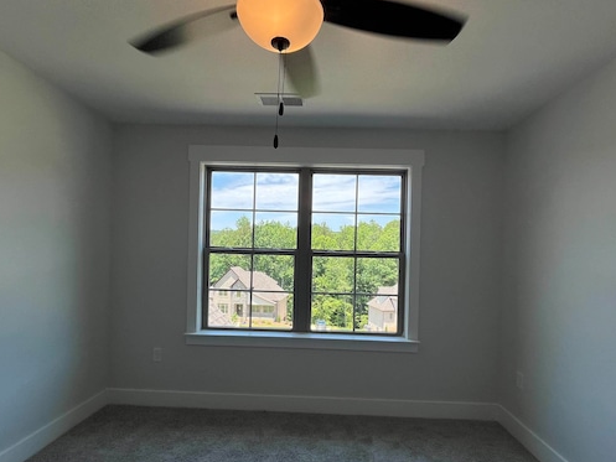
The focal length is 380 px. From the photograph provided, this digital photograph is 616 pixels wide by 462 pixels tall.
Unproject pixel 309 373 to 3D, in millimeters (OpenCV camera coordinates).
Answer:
(13, 1214, 3131)

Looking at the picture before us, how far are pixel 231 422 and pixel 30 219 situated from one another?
1.99m

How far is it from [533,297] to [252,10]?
102 inches

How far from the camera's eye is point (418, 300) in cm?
312

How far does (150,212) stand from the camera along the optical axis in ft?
10.8

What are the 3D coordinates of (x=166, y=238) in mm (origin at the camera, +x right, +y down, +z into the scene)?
(-1209, 73, 3271)

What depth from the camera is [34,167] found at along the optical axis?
247 cm

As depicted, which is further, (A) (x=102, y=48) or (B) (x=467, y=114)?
(B) (x=467, y=114)

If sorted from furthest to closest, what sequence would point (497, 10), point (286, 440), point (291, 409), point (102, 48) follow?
point (291, 409) > point (286, 440) > point (102, 48) > point (497, 10)

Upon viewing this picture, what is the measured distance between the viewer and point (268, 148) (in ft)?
10.7

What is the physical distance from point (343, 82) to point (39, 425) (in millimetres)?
2969

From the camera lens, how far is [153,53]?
1635 millimetres

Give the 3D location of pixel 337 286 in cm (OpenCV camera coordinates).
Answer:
(27, 50, 332)

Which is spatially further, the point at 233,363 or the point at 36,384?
the point at 233,363

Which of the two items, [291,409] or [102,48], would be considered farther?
[291,409]

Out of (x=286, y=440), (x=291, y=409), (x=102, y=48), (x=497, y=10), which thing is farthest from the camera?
(x=291, y=409)

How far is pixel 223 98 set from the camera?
2.73 metres

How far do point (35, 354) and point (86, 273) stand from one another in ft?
2.36

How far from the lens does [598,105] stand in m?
2.14

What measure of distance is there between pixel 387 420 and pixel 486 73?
2.58 m

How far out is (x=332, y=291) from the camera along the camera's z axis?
3.31m

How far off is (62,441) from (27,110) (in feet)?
7.16

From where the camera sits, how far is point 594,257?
2095 mm
